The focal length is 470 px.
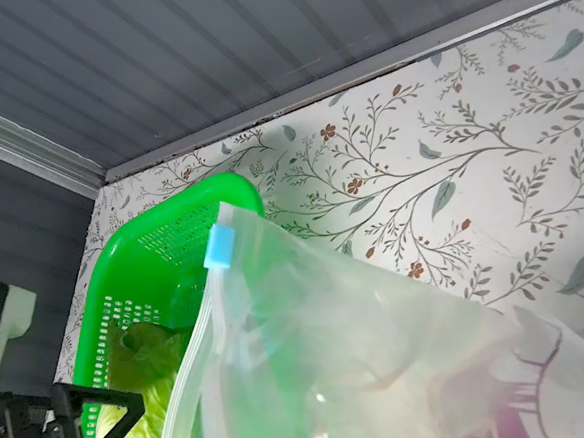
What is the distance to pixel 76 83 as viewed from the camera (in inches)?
25.07

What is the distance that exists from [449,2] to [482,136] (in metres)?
0.142

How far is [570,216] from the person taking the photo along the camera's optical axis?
1.079 ft

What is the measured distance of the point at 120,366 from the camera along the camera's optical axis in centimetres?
47.2

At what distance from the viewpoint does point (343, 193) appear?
1.525 ft

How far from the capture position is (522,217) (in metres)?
0.349

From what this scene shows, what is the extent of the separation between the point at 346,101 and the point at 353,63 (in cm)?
6.6

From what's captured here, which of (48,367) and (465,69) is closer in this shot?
(465,69)

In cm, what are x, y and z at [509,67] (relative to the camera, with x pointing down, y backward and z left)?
(-11.2, -39.9, -17.3)

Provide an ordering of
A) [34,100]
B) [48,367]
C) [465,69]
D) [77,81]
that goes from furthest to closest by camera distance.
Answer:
[48,367] > [34,100] > [77,81] > [465,69]

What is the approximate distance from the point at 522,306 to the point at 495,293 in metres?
0.020

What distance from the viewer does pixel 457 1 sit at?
45.8cm

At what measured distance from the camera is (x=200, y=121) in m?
0.691

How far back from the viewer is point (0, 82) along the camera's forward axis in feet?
2.152

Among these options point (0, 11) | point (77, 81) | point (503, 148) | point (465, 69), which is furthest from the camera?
point (77, 81)

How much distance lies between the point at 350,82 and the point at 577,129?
0.763 ft

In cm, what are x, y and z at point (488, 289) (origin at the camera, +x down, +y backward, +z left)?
(4.9, -34.6, -14.1)

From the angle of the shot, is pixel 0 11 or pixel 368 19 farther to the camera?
pixel 0 11

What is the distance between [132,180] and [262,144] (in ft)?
0.943

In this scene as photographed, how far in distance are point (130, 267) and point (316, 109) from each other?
26.7 cm

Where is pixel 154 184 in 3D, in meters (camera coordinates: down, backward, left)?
(-0.045, -0.710, 0.208)

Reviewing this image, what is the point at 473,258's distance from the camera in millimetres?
362

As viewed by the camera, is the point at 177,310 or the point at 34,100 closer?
the point at 177,310
